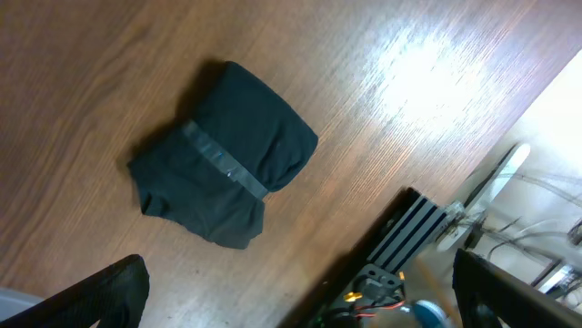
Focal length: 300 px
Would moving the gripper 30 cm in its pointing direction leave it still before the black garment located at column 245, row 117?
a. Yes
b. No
b
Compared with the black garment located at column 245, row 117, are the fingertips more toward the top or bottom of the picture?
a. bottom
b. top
a
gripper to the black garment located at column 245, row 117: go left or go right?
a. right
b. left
b
